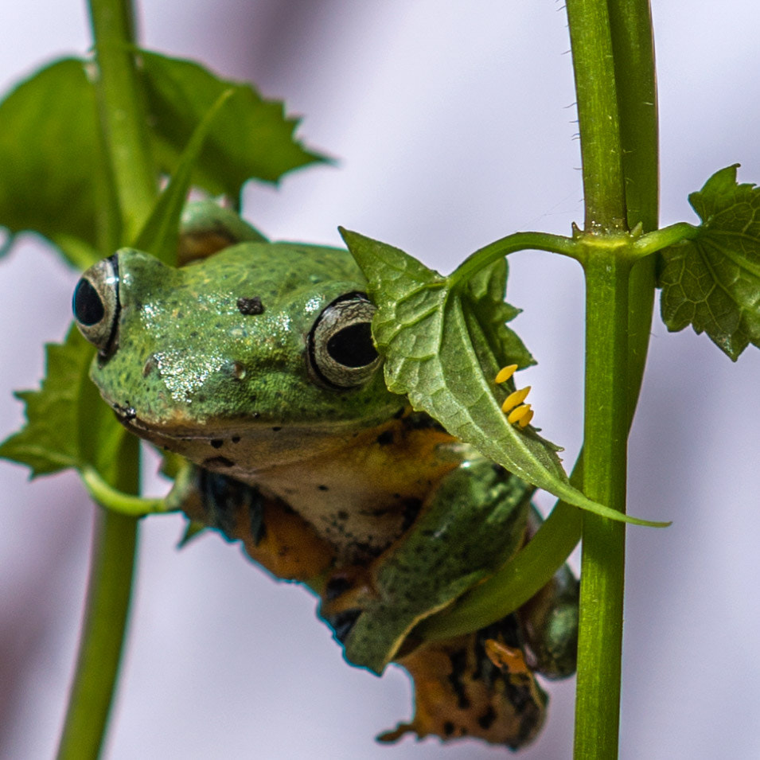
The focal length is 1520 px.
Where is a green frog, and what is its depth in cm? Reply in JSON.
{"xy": [328, 461], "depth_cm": 12.0}
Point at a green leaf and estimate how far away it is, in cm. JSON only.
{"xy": [455, 362], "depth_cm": 10.6}
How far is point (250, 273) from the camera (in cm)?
11.8
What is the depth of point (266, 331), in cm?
11.2
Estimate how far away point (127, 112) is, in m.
0.154
